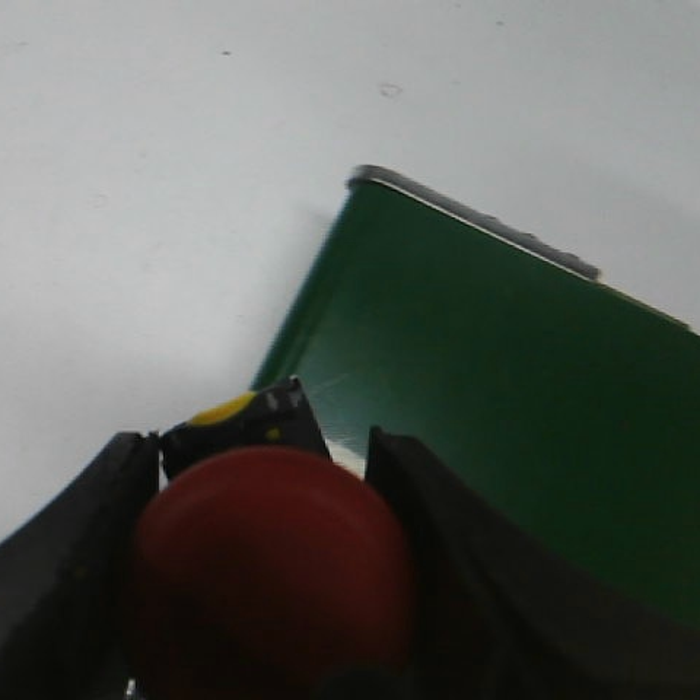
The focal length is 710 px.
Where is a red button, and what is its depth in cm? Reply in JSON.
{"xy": [270, 569], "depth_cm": 9.2}
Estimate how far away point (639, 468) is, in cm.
21.0
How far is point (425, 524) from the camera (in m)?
0.097
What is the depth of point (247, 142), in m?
0.294
